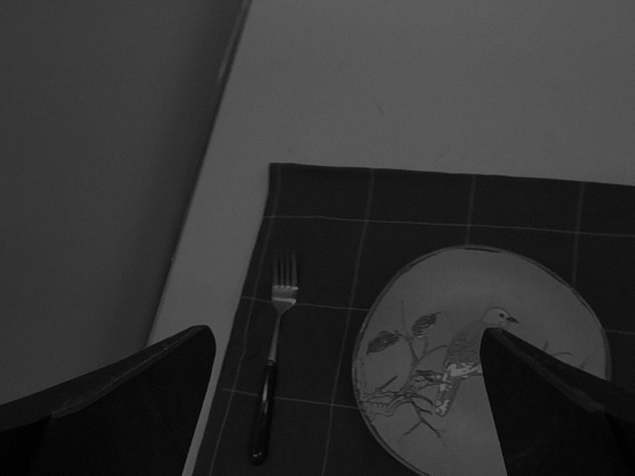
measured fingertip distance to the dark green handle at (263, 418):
0.270 m
